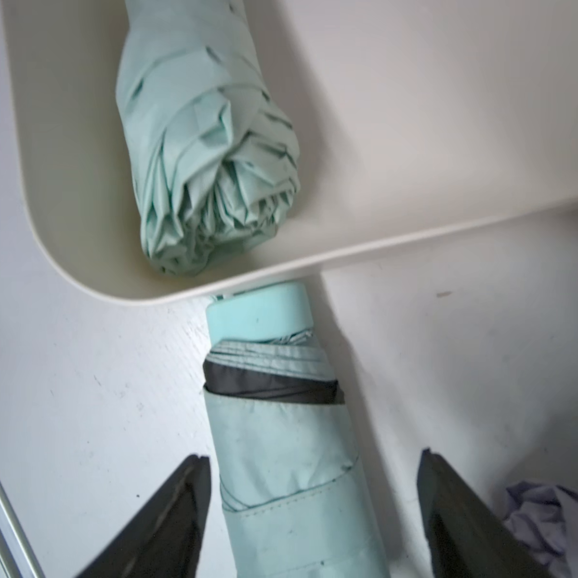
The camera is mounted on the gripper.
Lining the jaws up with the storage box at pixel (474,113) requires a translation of 84 mm right and 87 mm up.
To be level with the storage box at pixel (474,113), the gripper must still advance 126 mm.
